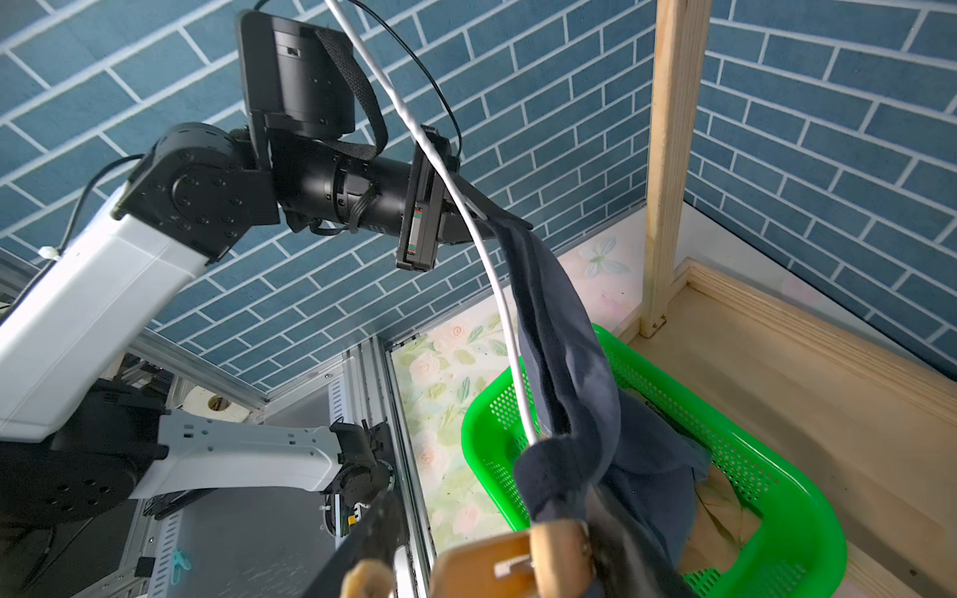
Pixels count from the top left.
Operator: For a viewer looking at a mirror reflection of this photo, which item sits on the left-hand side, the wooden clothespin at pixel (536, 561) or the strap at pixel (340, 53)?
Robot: The wooden clothespin.
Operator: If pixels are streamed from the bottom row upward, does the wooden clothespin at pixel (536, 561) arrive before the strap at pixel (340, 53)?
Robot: Yes.
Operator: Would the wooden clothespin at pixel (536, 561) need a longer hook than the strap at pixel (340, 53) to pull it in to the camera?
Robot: No.
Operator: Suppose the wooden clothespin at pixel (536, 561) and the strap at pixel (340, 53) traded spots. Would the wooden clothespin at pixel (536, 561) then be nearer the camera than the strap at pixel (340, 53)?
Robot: No.
